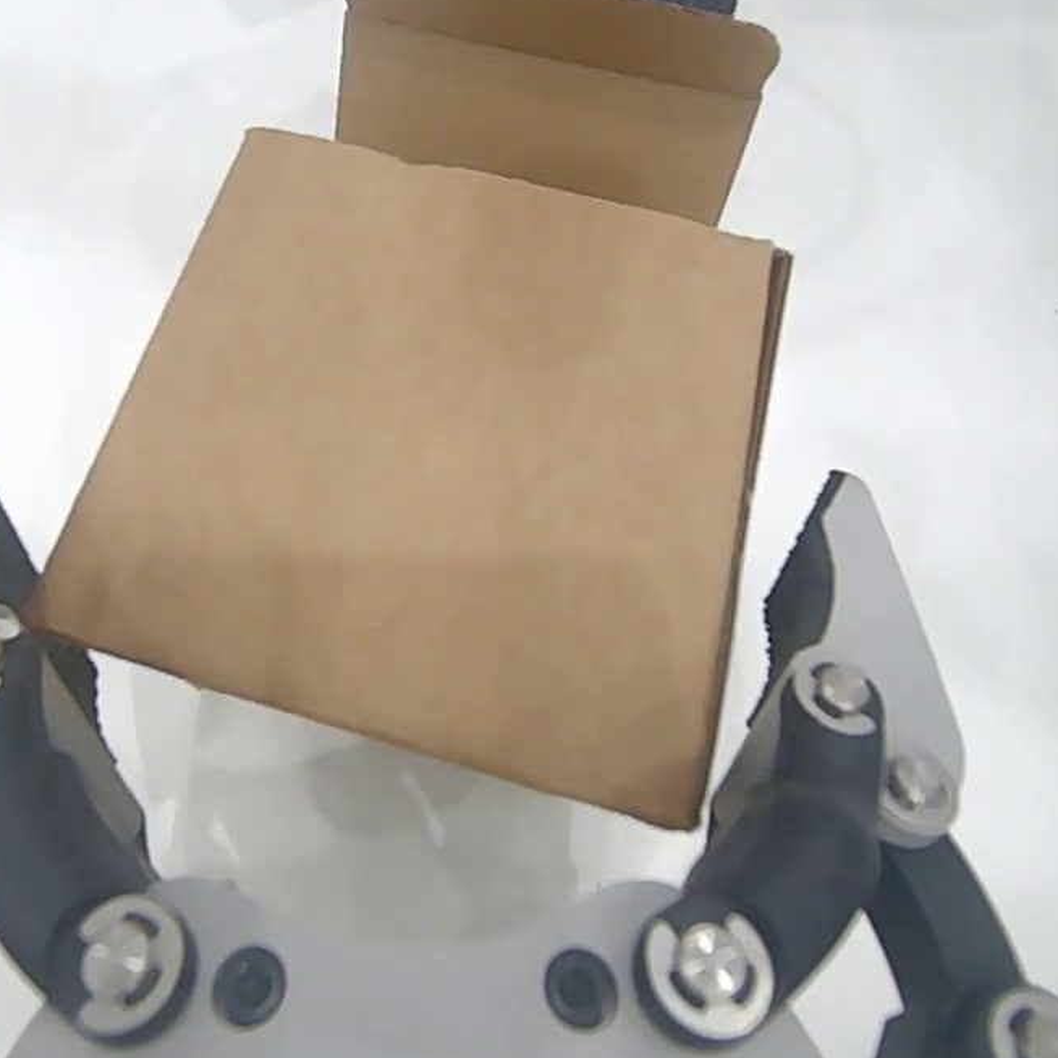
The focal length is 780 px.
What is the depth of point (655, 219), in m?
0.11
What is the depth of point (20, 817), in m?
0.07
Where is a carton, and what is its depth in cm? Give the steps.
Pixel: (447, 332)
Opposite edges: (186, 268), (758, 442)
Span in the image = √((758 - 186)² + (442 - 268)²) = 598 px
Real span ≈ 8.3 cm
Distance = focal length × real span / span in the image = 780 × 8.3 / 598 = 10.8 cm
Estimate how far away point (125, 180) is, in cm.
21.8
